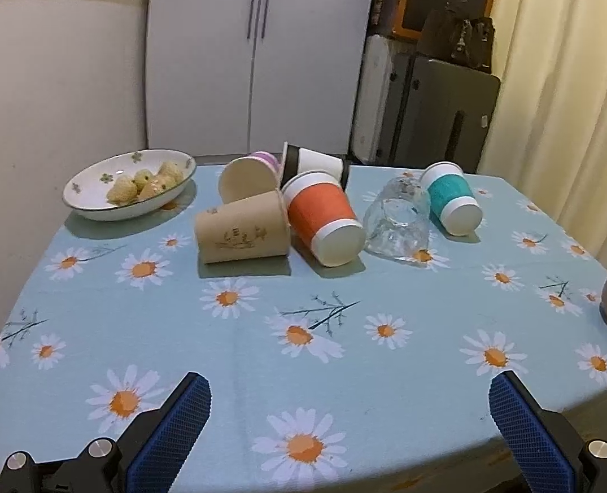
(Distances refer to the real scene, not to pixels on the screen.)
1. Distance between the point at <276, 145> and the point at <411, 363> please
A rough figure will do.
~63 in
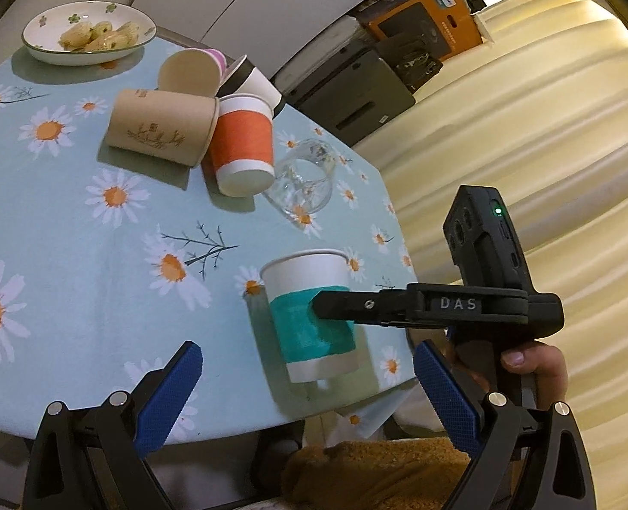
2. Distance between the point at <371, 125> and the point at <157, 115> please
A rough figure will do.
~50 in
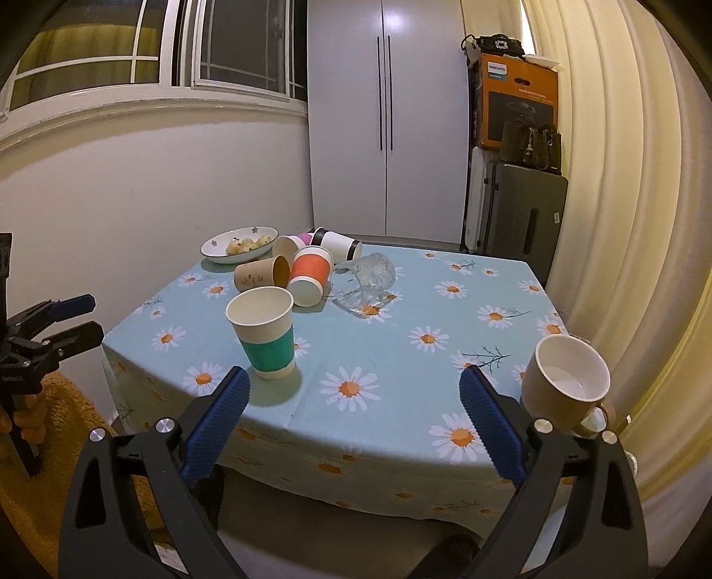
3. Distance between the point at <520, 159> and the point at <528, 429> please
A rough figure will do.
~51 in
